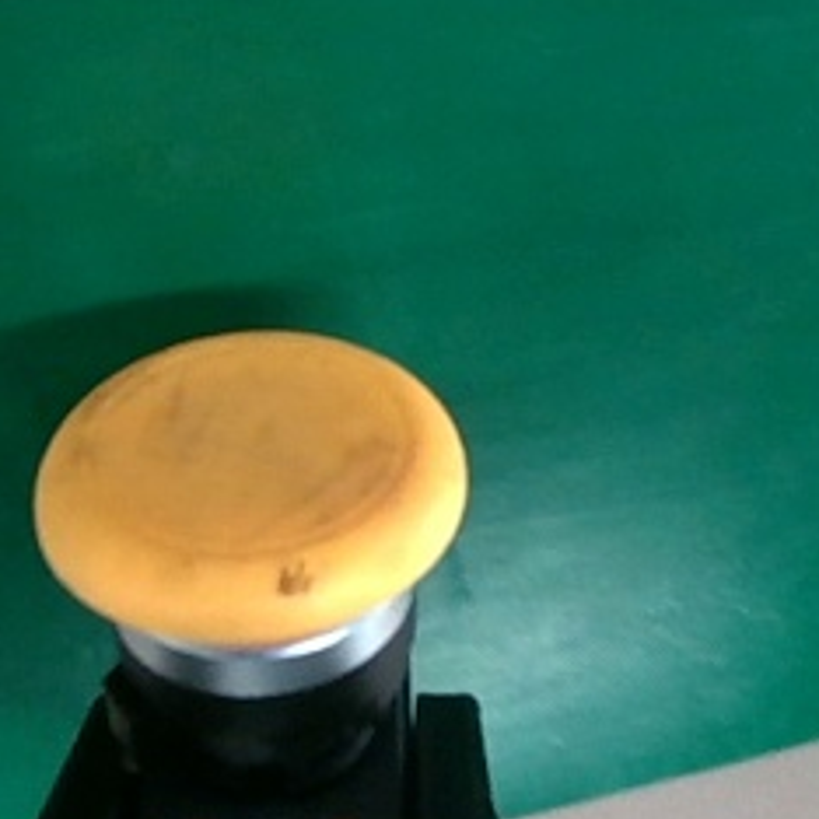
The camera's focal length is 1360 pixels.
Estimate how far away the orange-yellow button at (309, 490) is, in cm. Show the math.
True span ≈ 3.9 cm
Opposite edges: (36, 490), (463, 490)
Apparent span = 463 - 36 = 427 px
Depth = focal length × true span / apparent span = 1360 × 3.9 / 427 = 12.4 cm
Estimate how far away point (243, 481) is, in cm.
12.3
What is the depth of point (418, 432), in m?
0.13
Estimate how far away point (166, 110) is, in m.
0.14
